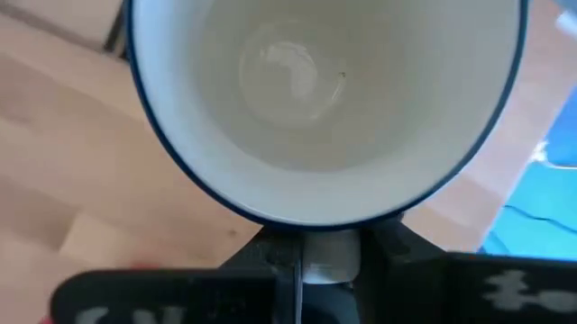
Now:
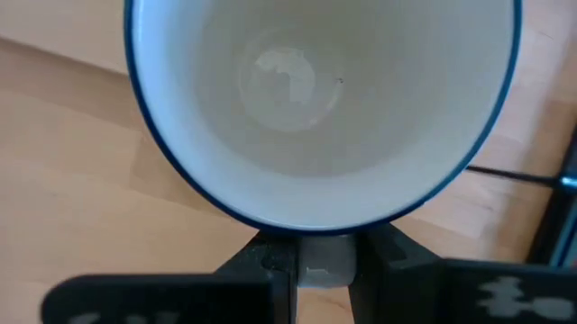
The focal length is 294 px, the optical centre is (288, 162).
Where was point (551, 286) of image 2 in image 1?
on the gripper
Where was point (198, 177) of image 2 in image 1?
moved
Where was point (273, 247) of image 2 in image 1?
on the gripper
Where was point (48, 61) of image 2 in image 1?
out of view
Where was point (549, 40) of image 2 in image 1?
out of view
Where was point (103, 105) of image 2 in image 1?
out of view
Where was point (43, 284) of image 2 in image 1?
out of view
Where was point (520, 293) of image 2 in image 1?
on the gripper
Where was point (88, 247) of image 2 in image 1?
out of view
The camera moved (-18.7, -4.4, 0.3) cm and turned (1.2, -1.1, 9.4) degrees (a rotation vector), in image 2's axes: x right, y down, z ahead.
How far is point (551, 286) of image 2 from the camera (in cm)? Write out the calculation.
Match in image 1: it moves with the camera, so can't triangulate
Depth by eye ≈ 3.6 cm
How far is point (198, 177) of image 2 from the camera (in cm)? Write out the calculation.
Match in image 1: it moved, so can't triangulate
Depth by eye ≈ 6.2 cm
